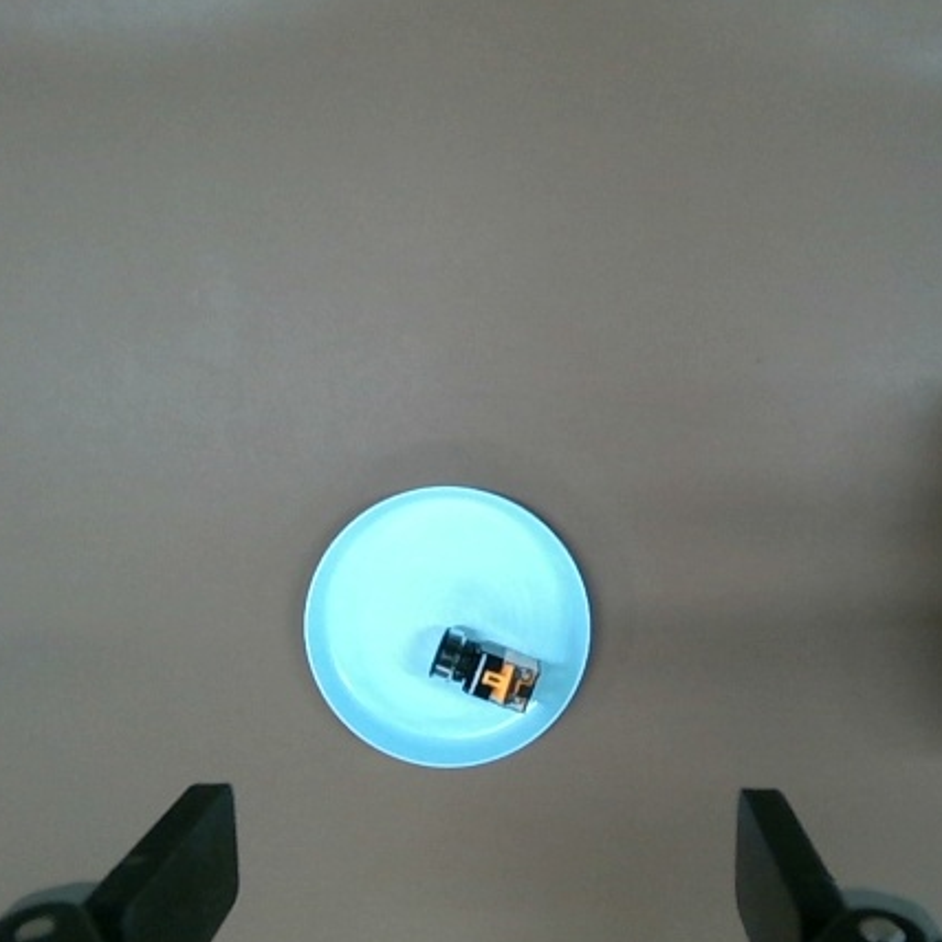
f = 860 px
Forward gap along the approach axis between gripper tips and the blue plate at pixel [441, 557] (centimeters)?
40.5 centimeters
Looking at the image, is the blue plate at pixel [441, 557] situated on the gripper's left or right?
left
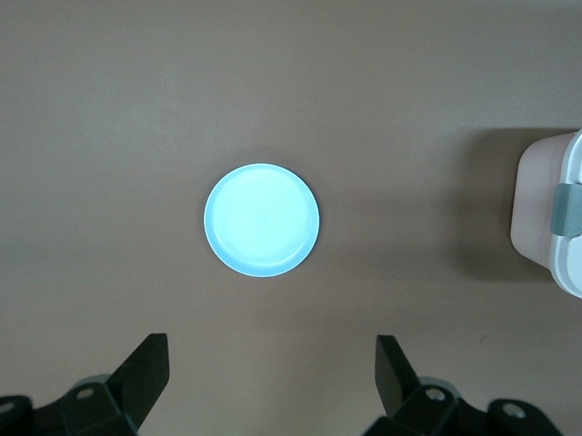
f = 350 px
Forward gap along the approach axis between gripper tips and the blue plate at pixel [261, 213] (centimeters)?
42.5 centimeters
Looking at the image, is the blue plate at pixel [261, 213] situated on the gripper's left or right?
left
